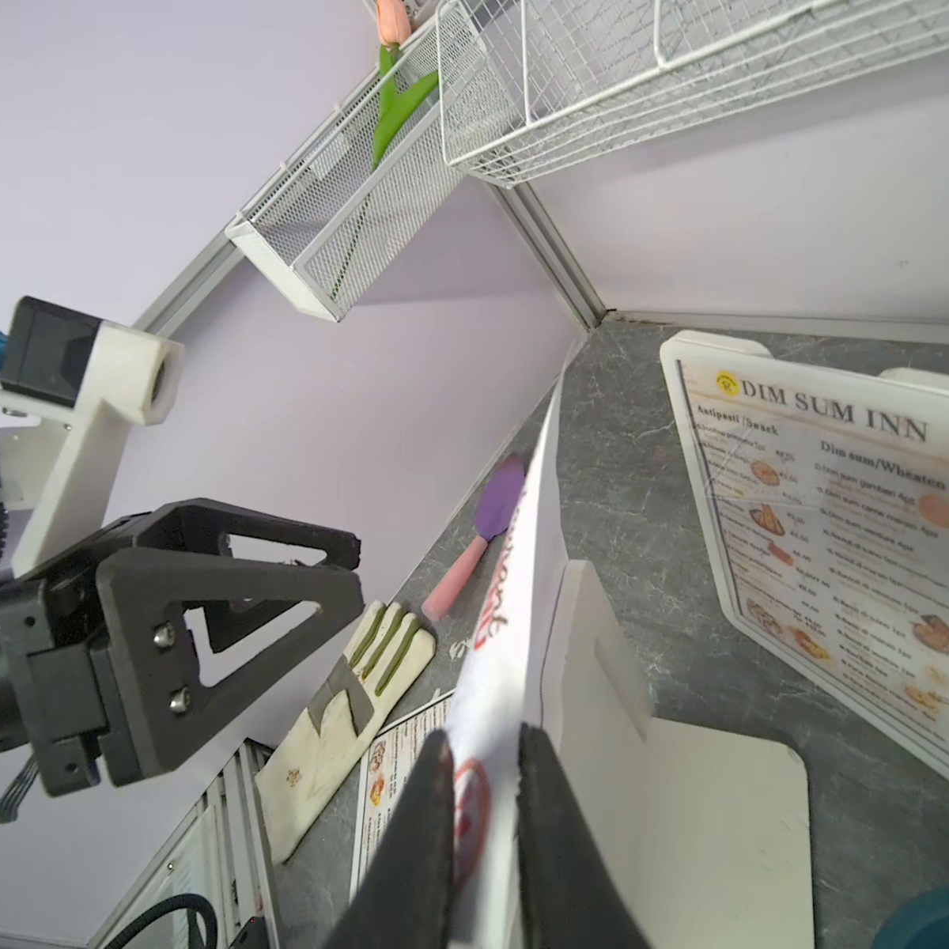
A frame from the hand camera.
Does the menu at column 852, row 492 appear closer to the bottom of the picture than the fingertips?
no
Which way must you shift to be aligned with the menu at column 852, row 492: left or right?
right
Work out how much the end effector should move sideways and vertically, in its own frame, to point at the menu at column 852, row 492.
15.8 cm right; 2.5 cm down
